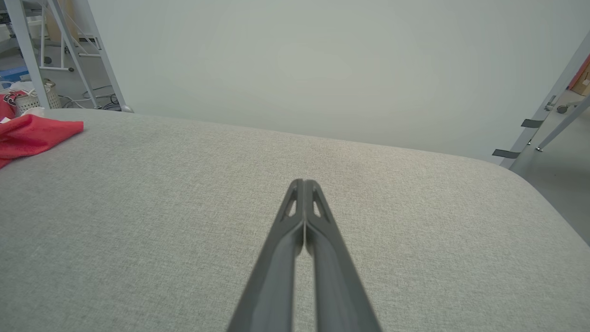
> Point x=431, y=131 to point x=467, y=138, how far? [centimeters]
About 9.7 centimeters.
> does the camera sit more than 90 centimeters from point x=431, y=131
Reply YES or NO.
NO.
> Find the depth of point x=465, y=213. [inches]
About 12.2 inches.
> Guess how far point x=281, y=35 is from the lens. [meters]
About 0.554 meters.
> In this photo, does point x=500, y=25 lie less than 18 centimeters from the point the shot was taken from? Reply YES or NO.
NO.
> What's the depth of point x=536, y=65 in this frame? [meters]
About 0.477 meters.
